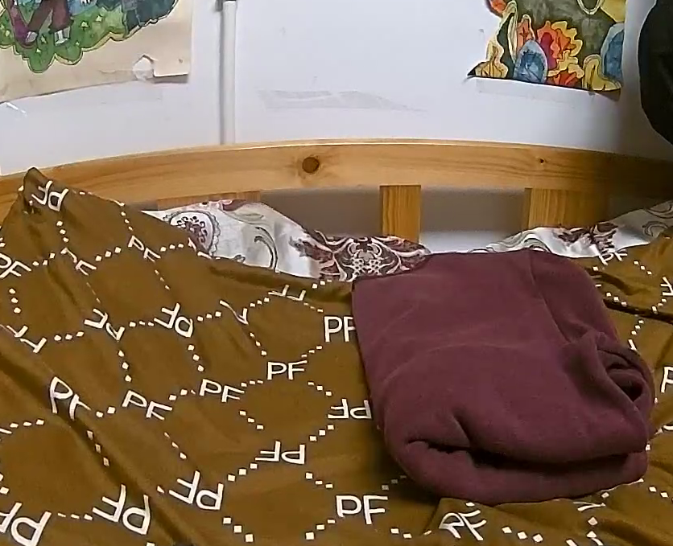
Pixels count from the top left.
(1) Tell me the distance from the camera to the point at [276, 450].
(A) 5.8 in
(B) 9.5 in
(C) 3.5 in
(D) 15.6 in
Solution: (D)
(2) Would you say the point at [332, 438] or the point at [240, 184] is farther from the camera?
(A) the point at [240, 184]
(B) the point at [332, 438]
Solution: (A)
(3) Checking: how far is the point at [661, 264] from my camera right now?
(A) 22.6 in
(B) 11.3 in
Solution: (A)
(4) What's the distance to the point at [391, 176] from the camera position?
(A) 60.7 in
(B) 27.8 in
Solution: (B)
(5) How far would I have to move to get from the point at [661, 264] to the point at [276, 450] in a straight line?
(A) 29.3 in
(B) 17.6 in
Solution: (B)
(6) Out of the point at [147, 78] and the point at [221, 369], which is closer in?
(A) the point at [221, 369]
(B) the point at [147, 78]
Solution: (A)
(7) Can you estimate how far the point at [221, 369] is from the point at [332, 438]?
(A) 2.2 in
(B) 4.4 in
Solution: (B)
